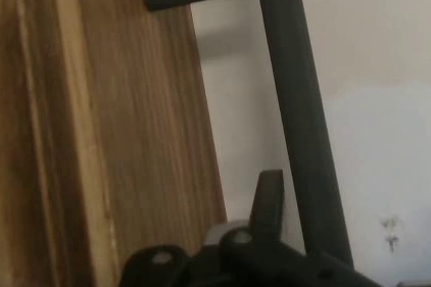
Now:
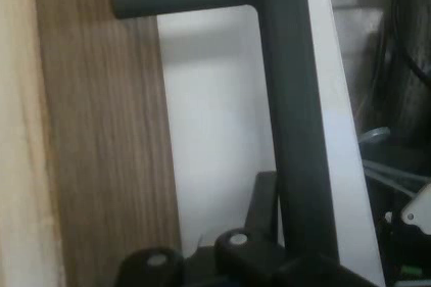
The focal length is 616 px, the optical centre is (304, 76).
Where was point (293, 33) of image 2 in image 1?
moved
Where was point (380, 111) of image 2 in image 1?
out of view
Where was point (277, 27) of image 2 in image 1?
moved
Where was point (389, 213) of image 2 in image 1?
out of view
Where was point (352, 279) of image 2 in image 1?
on the gripper
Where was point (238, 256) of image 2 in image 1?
on the gripper
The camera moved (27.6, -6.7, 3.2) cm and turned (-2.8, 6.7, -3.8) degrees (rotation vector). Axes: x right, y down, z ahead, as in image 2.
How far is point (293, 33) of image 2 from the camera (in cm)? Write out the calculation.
Same point in image 1: it moved, so can't triangulate
Estimated depth ≈ 16.2 cm
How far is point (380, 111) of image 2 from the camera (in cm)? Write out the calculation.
Same point in image 1: out of view, so can't triangulate
Estimated depth ≈ 69.0 cm
